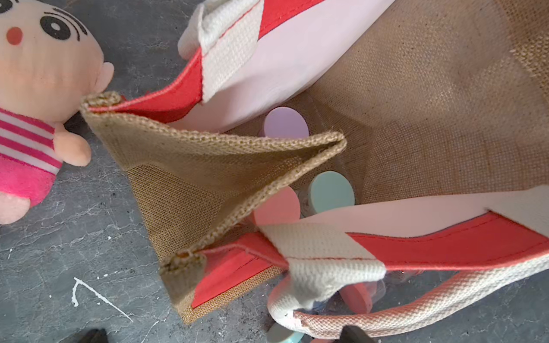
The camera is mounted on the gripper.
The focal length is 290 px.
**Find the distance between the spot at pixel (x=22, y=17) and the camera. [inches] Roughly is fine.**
8

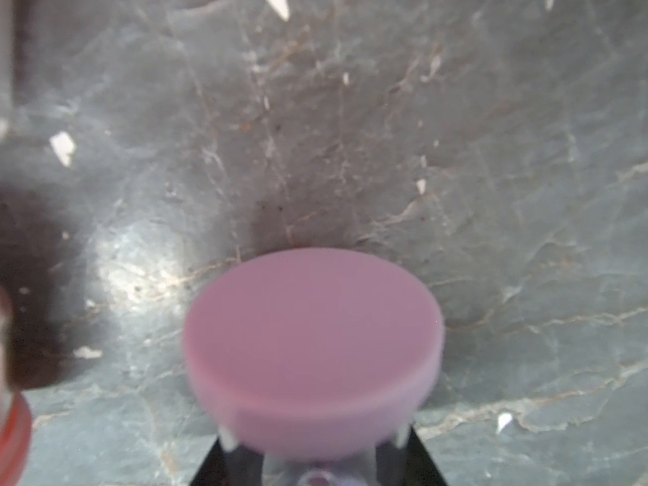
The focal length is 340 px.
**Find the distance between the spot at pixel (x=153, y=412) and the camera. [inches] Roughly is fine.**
4

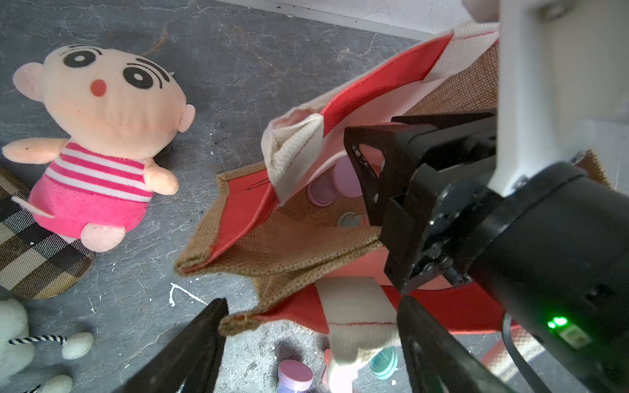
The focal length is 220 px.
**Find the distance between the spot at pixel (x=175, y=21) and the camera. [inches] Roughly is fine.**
12

